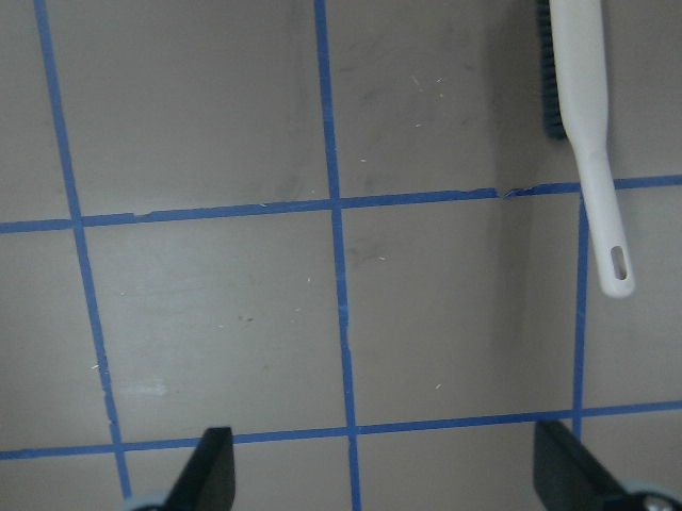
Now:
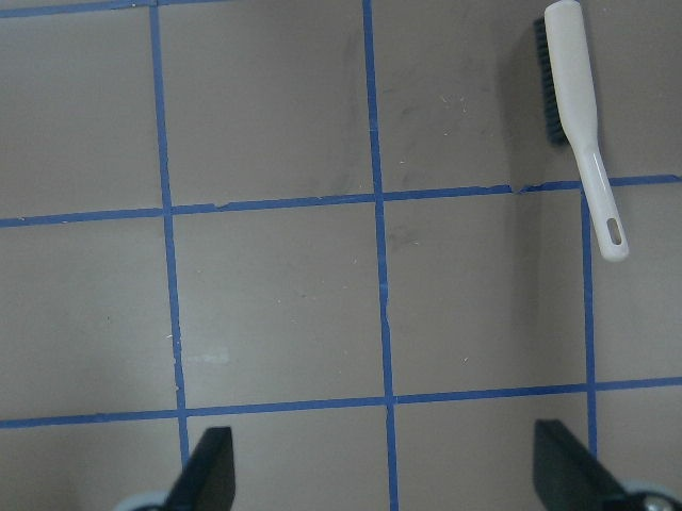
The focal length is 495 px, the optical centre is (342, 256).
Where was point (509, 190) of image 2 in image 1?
[494, 194]
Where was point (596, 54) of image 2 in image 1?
[611, 20]
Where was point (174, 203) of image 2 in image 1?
[84, 213]
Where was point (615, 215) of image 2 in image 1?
[621, 240]
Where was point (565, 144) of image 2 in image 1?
[565, 140]
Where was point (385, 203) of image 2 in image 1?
[343, 211]
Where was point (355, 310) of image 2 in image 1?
[310, 335]
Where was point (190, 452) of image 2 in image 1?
[130, 487]
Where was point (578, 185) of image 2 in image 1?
[576, 189]
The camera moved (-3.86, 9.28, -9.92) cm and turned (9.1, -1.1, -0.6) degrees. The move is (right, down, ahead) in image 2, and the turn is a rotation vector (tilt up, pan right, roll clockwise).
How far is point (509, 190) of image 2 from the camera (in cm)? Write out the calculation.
Same point in image 1: (494, 194)
Lens distortion: small
Without the rotation = (494, 194) rotated by (-9.1, 1.1, 0.6) degrees = (504, 274)
Shift in y = 274 − 190 = 84 px
Pixels from centre = 274 − 256 = 18 px
Depth = (focal length × move down − pixels from centre × move ahead) / shift = (495 × 9.28 − 18 × (-9.92)) / 84 = (4593.6 − (-178.56)) / 84 = 4772.16 / 84 = 56.8 cm
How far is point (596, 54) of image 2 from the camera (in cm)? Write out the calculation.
Same point in image 1: (611, 20)
Lens distortion: small
Without the rotation = (611, 20) rotated by (-9.1, 1.1, 0.6) degrees = (609, 111)
Shift in y = 111 − 54 = 57 px
Pixels from centre = 111 − 256 = -145 px
Depth = (focal length × move down − pixels from centre × move ahead) / shift = (495 × 9.28 − (-145) × (-9.92)) / 57 = (4593.6 − 1438.4) / 57 = 3155.2 / 57 = 55.4 cm
